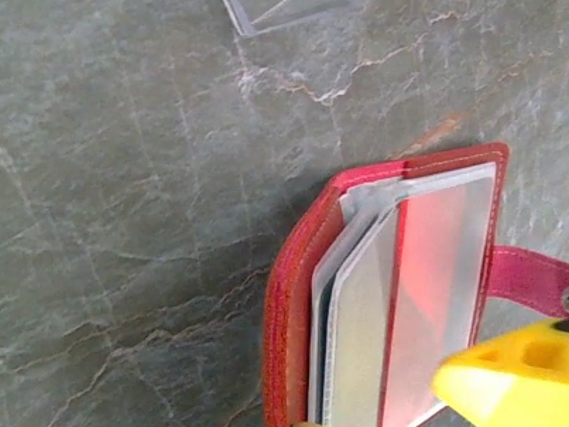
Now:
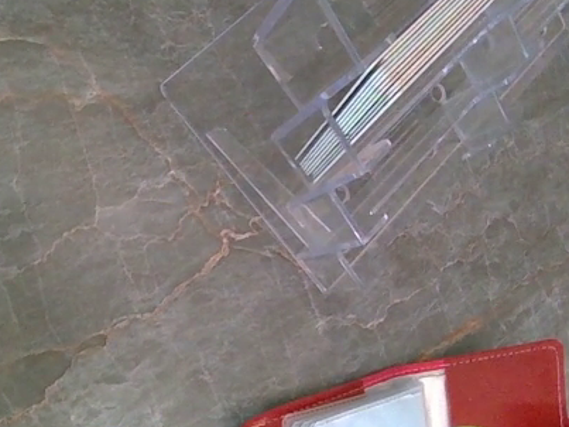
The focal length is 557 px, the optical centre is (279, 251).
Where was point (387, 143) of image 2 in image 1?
out of view
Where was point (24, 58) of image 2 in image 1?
out of view
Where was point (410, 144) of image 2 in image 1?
out of view
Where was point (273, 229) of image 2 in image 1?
out of view
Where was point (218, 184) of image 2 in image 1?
out of view
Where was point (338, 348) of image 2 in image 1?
[272, 132]
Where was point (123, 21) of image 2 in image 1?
out of view
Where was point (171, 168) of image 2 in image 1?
out of view
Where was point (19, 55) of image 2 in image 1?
out of view
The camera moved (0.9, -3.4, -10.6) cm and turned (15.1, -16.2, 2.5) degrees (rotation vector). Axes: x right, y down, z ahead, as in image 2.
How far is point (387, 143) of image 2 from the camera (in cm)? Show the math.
In image 1: out of view, so can't triangulate
Depth by eye ≈ 23.7 cm
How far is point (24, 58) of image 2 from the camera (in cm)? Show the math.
In image 1: out of view, so can't triangulate
Depth by eye ≈ 17.0 cm
